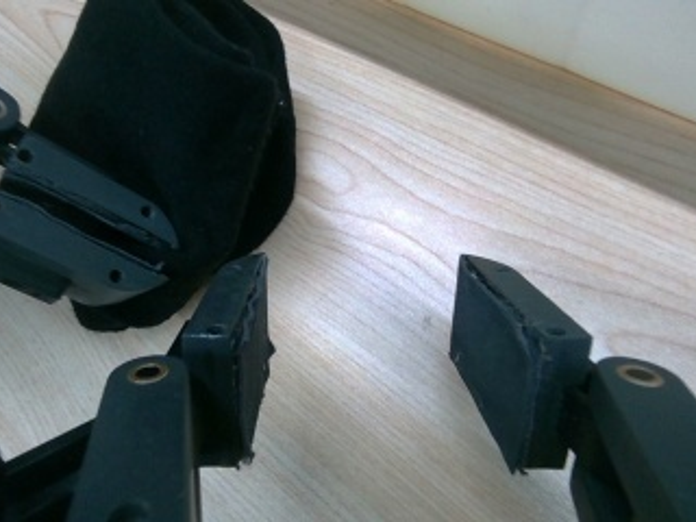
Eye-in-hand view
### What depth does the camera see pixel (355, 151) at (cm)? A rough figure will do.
16 cm.

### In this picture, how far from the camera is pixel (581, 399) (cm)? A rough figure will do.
7 cm.

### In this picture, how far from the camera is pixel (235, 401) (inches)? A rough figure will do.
3 in.

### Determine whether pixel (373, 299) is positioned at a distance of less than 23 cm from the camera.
Yes.

